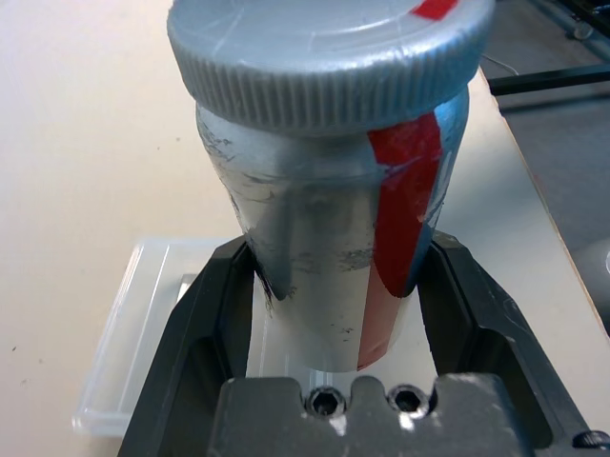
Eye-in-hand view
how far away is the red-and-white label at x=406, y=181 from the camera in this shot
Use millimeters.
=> 74 millimeters.
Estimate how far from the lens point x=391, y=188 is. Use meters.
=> 0.073 meters.
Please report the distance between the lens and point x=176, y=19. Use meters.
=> 0.065 meters.
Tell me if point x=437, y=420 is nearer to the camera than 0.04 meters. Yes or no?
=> No.
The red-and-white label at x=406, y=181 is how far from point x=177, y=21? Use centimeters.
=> 5.1 centimeters.
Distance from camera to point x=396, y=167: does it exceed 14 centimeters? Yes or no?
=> No.
